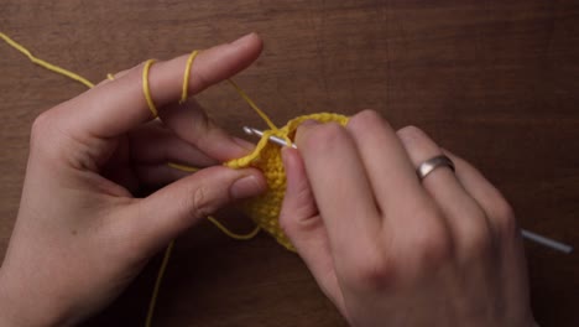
the surface at (249, 115)/the silver ring located at (433, 165) farther from lens:
The surface at (249, 115)
farthest of the yellow crochet piece located at (274, 175) and the surface at (119, 63):
The surface at (119, 63)
direct distance the yellow crochet piece located at (274, 175)–the silver ring located at (433, 165):
3.4 inches
the surface at (333, 81) range from camera:
18.6 inches
range to the surface at (30, 19):
18.6 inches
estimated 3D distance, the surface at (333, 81) to the surface at (119, 63):
5.2 inches
the surface at (249, 115) → the surface at (30, 19) length:
5.8 inches
